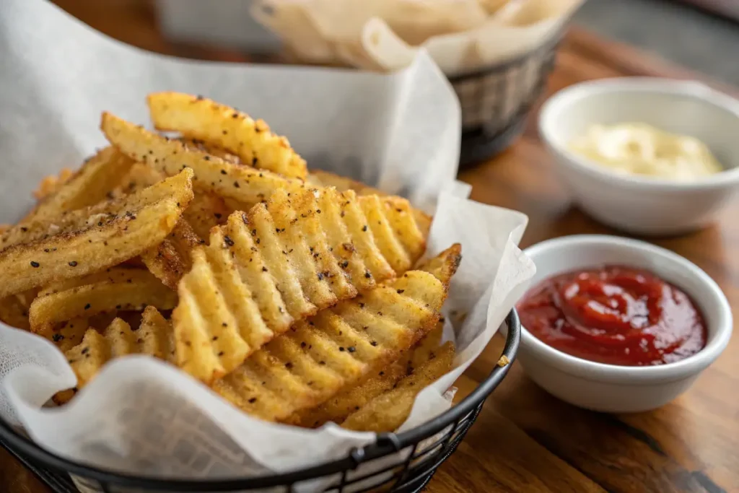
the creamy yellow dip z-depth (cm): 52.0
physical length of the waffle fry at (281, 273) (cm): 8.0
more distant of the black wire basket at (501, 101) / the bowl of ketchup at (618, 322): black wire basket
